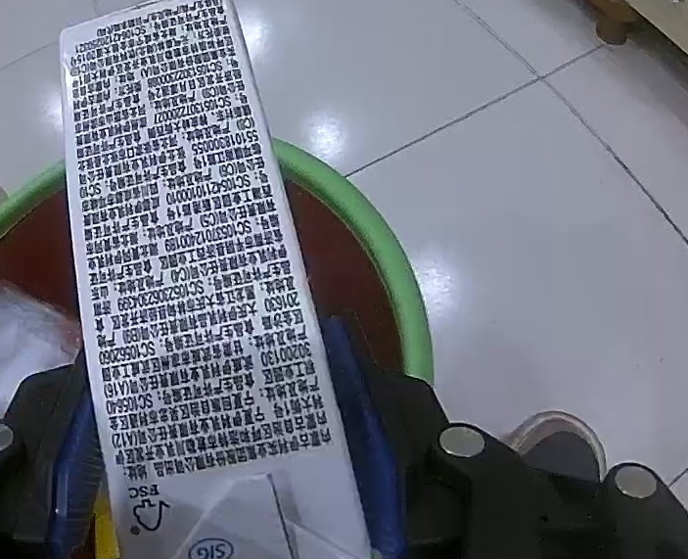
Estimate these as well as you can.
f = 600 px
Question: I'd like the distance from the camera to the milk carton at pixel (196, 302). Use centimetres.
Answer: Approximately 9.3 cm

Question: I'd like the distance from the camera to the point at (183, 477). Use centimetres.
Answer: Approximately 8.5 cm

Question: I'd like the distance from the camera to the point at (590, 467). Use centimetres.
Answer: Approximately 58.2 cm

Question: I'd like the distance from the camera to the point at (453, 59). Use centimetres.
Answer: Approximately 93.5 cm

Question: I'd like the distance from the camera to the point at (260, 31). Use centimetres.
Answer: Approximately 99.1 cm

Question: I'd like the distance from the camera to the point at (177, 113). Use centimetres.
Answer: Approximately 10.1 cm

